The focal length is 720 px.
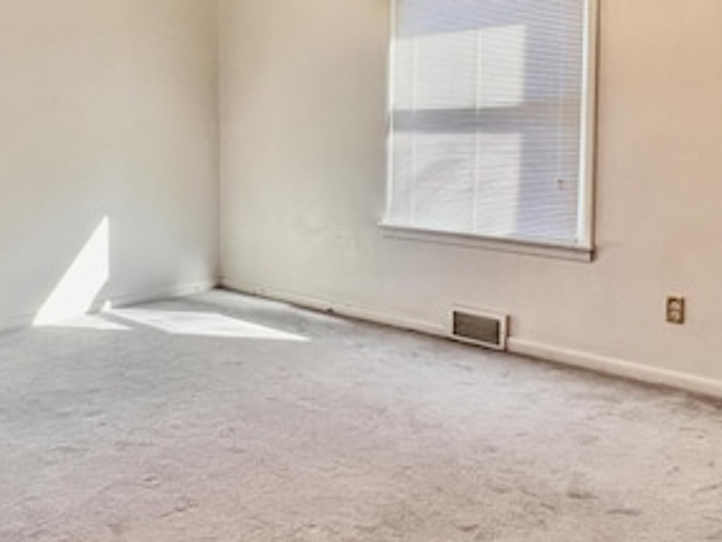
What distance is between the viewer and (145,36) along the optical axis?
4.61 meters

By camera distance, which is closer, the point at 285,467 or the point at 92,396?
the point at 285,467

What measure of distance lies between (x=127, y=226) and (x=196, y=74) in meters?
1.16

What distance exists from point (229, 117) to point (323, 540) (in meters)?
3.61

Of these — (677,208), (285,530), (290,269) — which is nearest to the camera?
(285,530)

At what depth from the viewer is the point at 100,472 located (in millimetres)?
2529

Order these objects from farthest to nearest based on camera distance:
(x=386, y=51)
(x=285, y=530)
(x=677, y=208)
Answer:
1. (x=386, y=51)
2. (x=677, y=208)
3. (x=285, y=530)

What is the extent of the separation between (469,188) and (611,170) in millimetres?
824

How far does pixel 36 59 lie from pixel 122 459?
8.56ft

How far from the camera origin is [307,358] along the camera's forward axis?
371cm

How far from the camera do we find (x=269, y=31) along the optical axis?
4.69 meters

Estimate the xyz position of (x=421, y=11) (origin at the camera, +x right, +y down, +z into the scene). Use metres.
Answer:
(0.35, -1.48, 3.89)

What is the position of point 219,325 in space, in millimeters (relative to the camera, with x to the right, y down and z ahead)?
(-821, 290, 4337)

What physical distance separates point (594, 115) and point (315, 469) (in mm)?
2020

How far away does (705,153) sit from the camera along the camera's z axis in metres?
2.99

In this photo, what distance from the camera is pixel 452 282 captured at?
158 inches

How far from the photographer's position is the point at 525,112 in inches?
139

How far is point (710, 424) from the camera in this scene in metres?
2.84

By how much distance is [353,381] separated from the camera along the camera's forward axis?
3.38m

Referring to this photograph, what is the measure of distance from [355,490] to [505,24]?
240 centimetres

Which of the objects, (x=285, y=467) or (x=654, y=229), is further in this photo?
(x=654, y=229)

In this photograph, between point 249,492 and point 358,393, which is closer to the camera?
point 249,492

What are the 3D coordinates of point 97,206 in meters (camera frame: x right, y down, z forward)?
(-1.64, -0.43, 4.56)
